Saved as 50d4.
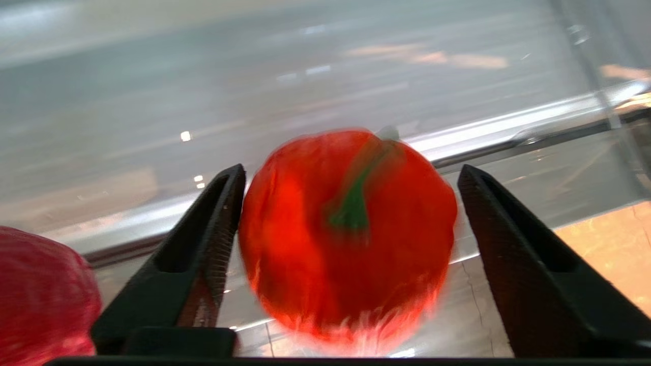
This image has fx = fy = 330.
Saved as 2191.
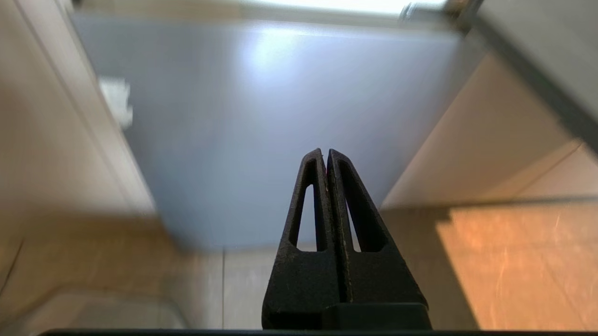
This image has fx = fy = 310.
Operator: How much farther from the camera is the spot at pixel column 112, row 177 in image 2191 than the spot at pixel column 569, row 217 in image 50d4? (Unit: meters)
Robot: 0.519 m
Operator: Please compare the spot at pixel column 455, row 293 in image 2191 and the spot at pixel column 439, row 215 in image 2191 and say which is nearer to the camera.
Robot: the spot at pixel column 455, row 293 in image 2191
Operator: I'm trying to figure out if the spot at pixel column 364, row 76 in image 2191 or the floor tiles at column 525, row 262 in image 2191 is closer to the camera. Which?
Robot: the spot at pixel column 364, row 76 in image 2191
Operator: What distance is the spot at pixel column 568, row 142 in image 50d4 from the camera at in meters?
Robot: ~0.231 m
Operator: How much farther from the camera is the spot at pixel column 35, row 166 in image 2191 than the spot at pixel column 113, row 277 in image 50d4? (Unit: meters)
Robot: 0.476 m
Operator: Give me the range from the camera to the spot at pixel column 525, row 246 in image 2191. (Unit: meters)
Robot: ~1.143 m
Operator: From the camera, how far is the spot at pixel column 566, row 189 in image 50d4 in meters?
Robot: ~0.226 m
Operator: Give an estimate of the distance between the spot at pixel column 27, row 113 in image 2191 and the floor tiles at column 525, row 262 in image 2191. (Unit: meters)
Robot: ~1.502 m
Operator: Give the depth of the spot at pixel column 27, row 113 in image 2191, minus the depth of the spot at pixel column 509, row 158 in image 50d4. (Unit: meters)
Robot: 0.330 m
